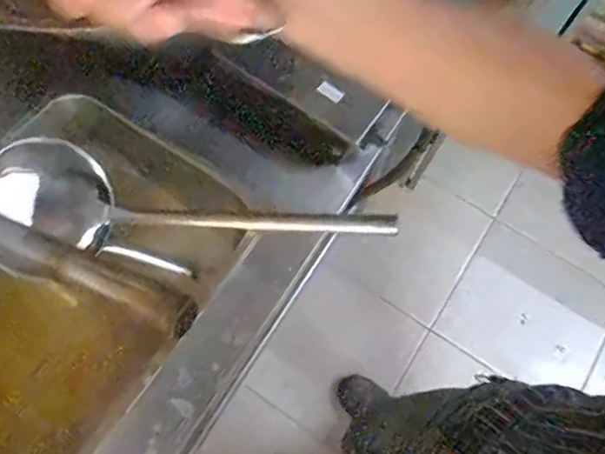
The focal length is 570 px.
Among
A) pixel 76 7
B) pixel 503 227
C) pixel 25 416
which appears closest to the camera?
pixel 76 7

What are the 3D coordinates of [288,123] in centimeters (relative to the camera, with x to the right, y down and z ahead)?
(-2.1, -14.6, 79.8)

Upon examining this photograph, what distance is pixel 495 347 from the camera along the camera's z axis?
5.222ft

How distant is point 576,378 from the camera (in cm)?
155.0

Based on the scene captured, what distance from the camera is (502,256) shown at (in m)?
1.493

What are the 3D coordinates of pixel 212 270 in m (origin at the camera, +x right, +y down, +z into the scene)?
(-0.115, 0.056, 0.721)

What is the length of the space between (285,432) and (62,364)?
0.837m

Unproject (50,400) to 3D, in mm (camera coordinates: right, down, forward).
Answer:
(-306, 211, 673)

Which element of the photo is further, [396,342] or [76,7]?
[396,342]

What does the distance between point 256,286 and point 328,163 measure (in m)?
0.209

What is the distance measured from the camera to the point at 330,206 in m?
0.856

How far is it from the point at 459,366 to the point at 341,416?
33.2cm

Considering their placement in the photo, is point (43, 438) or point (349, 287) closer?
point (43, 438)

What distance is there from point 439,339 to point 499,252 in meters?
0.270

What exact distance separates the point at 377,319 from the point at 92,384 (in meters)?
0.916

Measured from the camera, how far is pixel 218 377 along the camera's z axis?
0.712 metres

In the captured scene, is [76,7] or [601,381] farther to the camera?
[601,381]

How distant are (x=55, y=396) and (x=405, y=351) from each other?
3.238 ft

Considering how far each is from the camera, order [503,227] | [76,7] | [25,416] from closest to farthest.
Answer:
1. [76,7]
2. [25,416]
3. [503,227]

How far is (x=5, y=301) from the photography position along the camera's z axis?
26.42 inches

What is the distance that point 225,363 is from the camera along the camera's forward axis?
716mm

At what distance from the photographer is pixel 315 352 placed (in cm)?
144.8

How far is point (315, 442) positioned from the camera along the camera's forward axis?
55.31 inches
